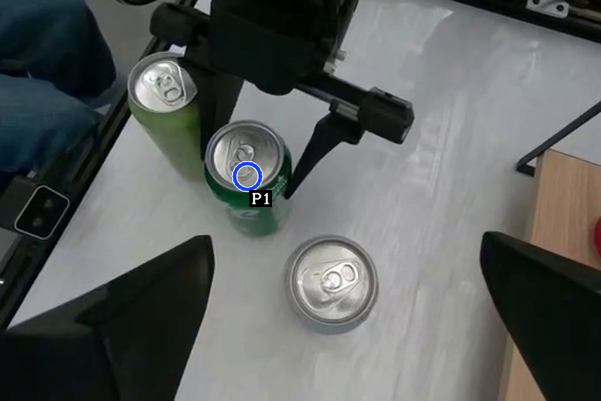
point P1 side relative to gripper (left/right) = left
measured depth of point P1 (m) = 0.26
